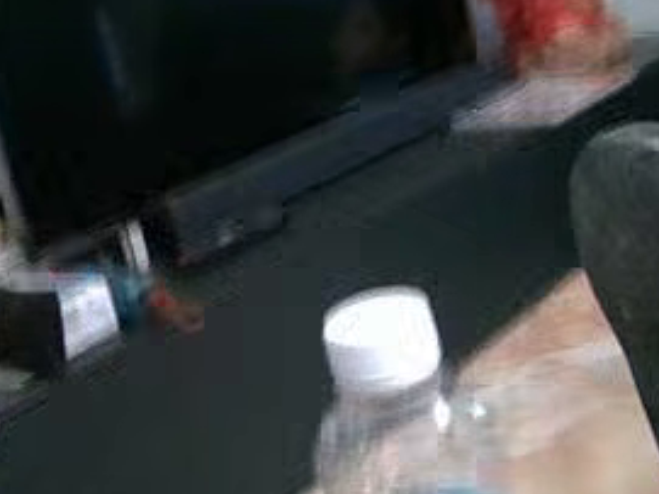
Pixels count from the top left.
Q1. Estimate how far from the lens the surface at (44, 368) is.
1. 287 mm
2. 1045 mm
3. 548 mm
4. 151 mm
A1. 2

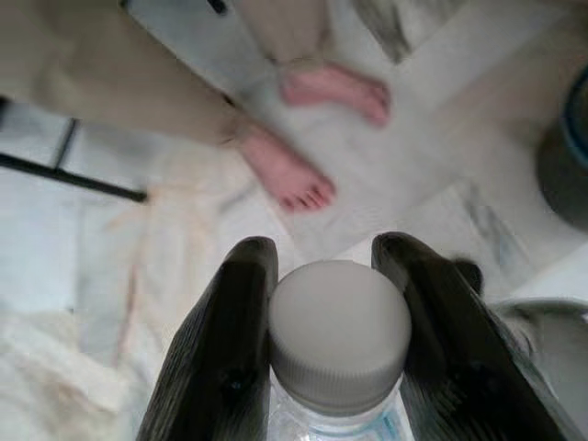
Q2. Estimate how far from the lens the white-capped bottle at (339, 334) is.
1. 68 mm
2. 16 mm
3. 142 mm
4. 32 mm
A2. 1

